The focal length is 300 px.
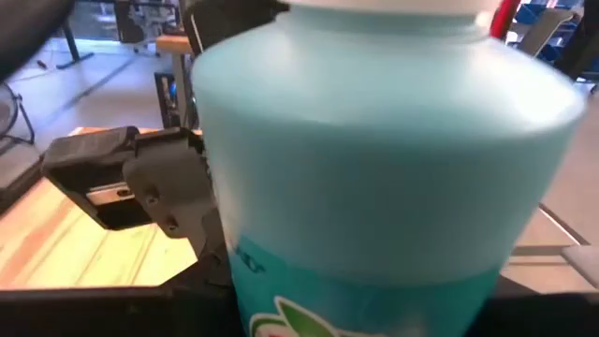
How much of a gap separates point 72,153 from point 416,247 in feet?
0.428

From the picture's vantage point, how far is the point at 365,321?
0.053 metres

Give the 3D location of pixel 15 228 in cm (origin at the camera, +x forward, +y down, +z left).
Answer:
(45.2, 8.7, 43.1)

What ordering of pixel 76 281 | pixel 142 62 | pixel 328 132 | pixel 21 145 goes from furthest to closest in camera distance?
pixel 142 62, pixel 21 145, pixel 76 281, pixel 328 132

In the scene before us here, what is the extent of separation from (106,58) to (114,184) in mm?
4680

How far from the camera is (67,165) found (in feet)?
0.383

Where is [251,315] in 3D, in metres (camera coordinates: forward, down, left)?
(0.061, 0.029, 0.010)

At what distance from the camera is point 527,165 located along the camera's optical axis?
0.141 feet

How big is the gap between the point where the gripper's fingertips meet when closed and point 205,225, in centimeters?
4.7

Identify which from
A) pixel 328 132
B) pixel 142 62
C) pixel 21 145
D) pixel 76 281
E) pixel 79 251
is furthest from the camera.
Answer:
pixel 142 62

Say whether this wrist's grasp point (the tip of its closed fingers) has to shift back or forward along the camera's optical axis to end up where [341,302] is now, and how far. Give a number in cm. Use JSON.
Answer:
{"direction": "back", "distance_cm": 5.9}

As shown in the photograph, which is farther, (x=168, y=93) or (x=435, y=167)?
(x=168, y=93)

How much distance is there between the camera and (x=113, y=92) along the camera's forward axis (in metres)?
3.015

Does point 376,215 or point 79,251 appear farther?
point 79,251

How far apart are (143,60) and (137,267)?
13.956 feet

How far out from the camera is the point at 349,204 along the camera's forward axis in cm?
4.3

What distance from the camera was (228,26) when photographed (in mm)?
110

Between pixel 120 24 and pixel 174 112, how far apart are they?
2.075 m

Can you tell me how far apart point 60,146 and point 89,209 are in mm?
32

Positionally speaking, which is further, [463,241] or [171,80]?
[171,80]

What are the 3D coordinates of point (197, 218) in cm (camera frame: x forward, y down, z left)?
(11.7, 1.8, 4.0)

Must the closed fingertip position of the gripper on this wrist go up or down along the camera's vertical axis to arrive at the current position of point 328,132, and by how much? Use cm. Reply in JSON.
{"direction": "up", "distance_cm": 2.4}

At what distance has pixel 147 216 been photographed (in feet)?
0.486

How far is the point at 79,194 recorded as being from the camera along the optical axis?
0.128 metres

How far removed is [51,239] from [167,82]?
209.2cm

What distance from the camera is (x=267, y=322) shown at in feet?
0.194

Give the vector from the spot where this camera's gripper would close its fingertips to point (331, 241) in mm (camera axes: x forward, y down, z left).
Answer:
(-63, -8, 5)
